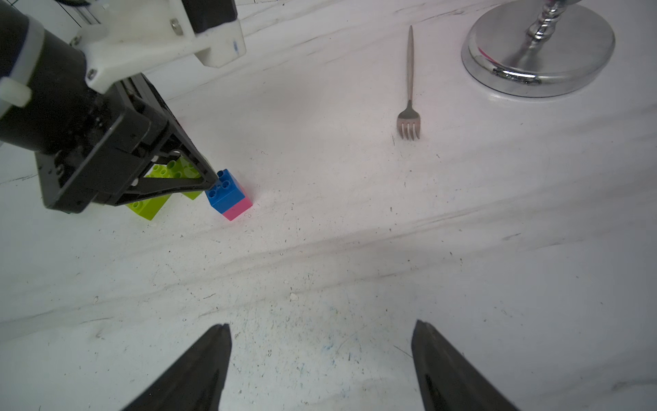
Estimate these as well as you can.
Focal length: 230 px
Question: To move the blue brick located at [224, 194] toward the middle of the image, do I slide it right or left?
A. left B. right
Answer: B

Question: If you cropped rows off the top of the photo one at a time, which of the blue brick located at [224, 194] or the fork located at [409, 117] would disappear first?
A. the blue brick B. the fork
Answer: B

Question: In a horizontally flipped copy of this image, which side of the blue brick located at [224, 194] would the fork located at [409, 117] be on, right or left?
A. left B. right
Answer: A

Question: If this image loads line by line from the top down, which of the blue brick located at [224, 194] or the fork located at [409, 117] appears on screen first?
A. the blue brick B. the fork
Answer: B

